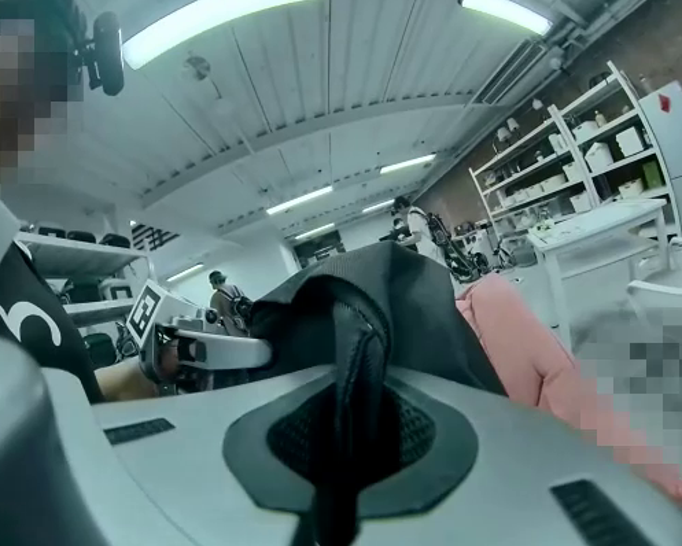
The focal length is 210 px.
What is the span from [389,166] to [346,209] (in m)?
1.692

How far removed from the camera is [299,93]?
5.821 feet

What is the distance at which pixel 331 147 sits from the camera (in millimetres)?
2962

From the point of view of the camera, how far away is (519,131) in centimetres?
224.0

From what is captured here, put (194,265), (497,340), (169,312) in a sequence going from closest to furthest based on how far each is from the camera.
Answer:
(169,312), (497,340), (194,265)

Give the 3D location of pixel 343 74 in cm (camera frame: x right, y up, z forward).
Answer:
(-0.8, 209.3, 166.4)

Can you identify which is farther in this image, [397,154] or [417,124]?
[397,154]

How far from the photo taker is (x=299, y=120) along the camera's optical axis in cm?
218.9

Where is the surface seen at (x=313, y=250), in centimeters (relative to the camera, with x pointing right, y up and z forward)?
(-69.3, 56.6, 516.2)

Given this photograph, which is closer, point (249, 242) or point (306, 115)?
point (306, 115)

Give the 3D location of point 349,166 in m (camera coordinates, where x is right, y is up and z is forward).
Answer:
(0.143, 2.109, 3.807)

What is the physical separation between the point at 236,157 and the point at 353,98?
1.607m

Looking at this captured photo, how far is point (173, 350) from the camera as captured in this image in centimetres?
17.3

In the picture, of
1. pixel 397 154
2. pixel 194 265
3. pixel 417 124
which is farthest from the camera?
pixel 194 265

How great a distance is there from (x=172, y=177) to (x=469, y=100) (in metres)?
4.477

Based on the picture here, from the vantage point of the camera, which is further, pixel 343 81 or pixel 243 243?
pixel 243 243

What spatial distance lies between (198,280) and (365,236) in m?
4.331

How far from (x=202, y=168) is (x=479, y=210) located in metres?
5.237

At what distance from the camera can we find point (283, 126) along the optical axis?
2209 millimetres

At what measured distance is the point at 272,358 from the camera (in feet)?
0.564

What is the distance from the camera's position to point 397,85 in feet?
6.530

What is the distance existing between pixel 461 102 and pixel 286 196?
3.660m

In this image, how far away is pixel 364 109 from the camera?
2.274 meters
